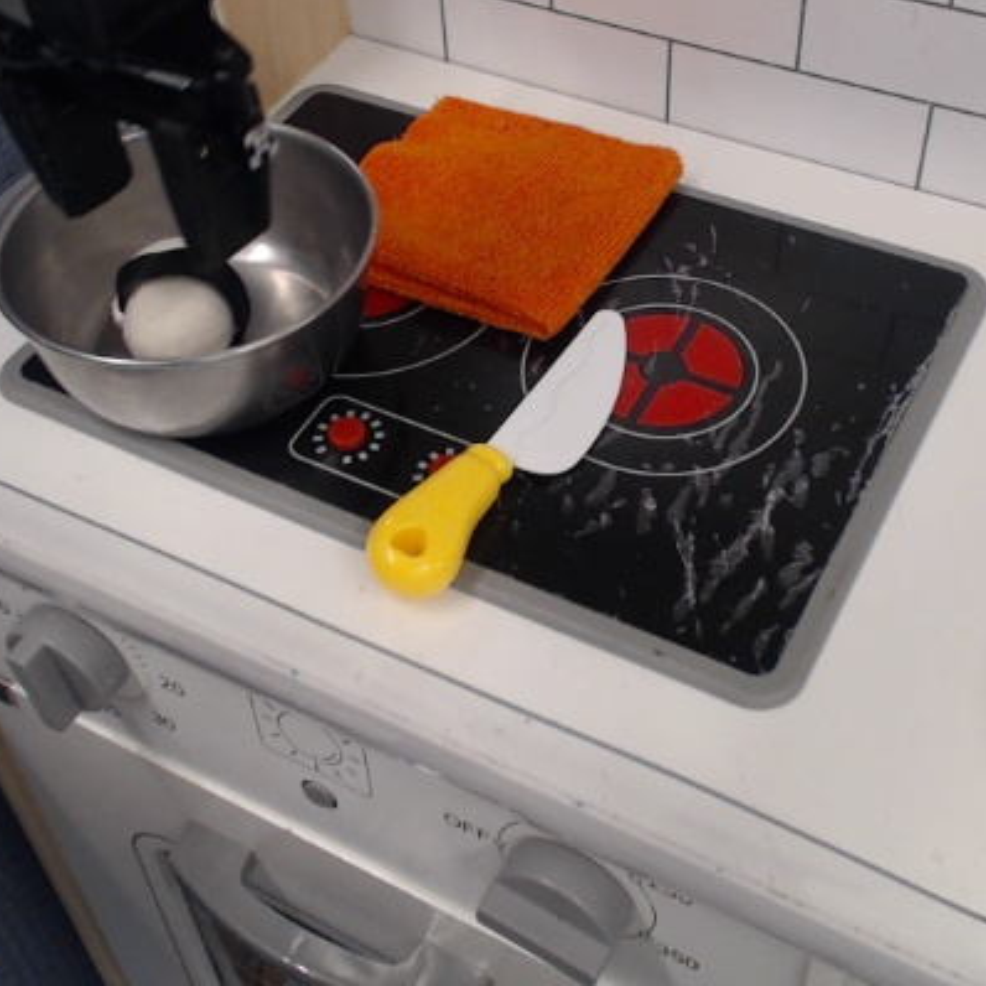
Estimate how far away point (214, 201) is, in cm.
39.4
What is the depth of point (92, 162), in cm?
44.1
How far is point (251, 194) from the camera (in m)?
0.42
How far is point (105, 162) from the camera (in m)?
0.45
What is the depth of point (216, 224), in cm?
40.0
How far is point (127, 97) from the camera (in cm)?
39.8
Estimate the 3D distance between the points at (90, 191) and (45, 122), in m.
0.03
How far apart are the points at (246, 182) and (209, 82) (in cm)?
3.7
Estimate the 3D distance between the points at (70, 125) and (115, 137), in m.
0.02
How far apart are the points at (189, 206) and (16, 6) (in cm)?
7.2
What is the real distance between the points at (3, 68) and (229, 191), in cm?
7.0
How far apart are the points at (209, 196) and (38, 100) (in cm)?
6.6
